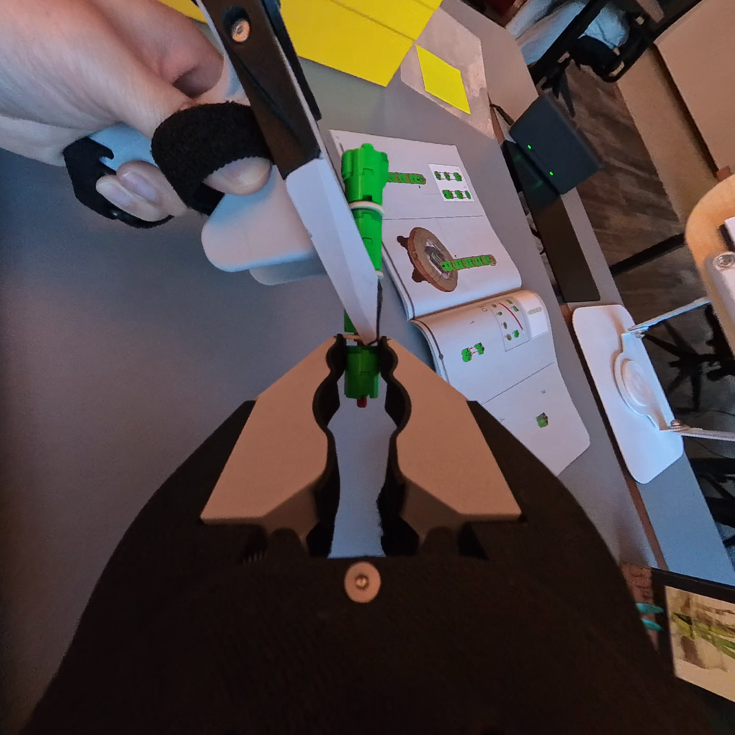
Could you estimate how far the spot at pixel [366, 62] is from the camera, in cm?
Its depth is about 31.2 centimeters.

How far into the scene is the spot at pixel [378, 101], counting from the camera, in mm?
I'd say 334 millimeters.

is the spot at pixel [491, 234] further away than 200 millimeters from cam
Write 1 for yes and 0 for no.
1

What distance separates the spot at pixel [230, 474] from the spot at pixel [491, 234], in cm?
Straight line: 38.5 centimeters.

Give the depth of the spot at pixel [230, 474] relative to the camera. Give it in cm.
Depth: 7.3 centimeters.

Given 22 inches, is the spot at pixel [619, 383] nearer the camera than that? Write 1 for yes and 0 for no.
1

